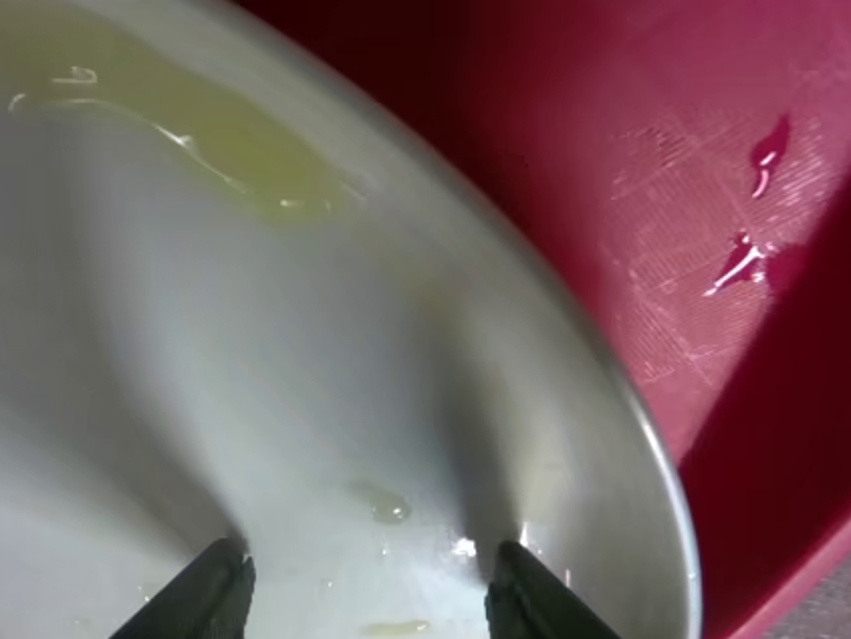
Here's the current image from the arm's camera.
Right or left: which way to slide the gripper toward the white plate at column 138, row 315? Tell me briefly.
Looks like left.

Estimate the camera's range to the white plate. Tell me briefly.
Approximately 7.8 centimetres.

wrist view, how much up or down to line the jaws with the white plate? Tell me briefly.
Moving 4.1 centimetres up aligns it.

